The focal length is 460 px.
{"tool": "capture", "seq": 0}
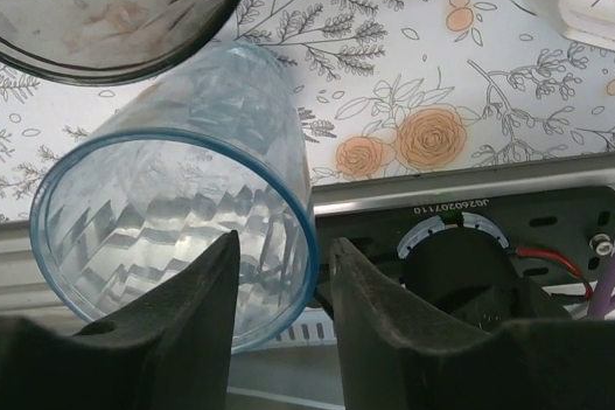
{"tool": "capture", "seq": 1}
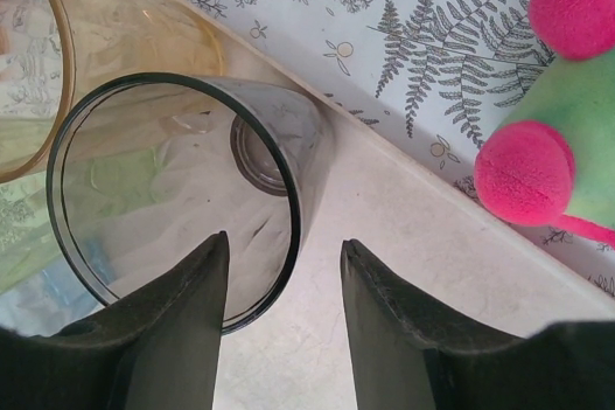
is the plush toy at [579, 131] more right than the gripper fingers Yes
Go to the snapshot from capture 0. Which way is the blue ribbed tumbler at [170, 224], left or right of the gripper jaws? From what I can see, left.
